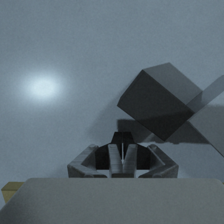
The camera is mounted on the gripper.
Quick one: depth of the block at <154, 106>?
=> roughly 3.7 in
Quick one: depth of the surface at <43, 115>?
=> roughly 5.6 in
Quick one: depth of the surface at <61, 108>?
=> roughly 5.4 in
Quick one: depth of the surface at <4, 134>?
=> roughly 6.2 in
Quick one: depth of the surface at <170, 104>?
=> roughly 3.6 in
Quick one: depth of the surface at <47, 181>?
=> roughly 2.5 in
